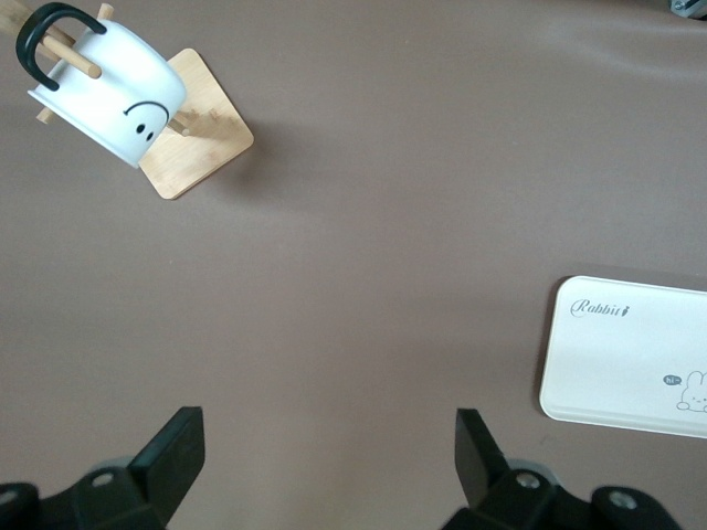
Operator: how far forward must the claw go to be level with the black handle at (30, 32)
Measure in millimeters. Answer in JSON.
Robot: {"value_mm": 158}
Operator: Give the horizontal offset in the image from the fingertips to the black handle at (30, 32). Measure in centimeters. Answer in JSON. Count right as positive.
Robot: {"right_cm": -22.2}
